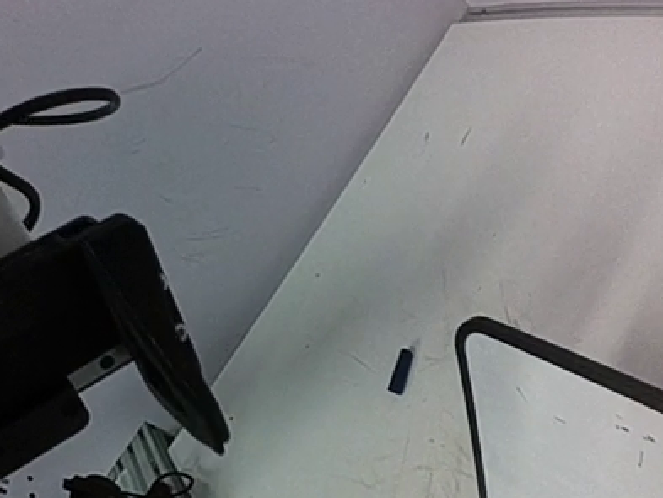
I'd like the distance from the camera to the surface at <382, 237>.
65.3 centimetres
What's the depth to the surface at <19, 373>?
18.3 centimetres
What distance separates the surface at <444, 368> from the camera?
49.2 centimetres
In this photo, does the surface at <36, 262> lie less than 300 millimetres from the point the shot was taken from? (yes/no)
yes
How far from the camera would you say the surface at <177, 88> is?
64.4 centimetres
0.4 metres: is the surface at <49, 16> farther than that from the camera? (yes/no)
yes
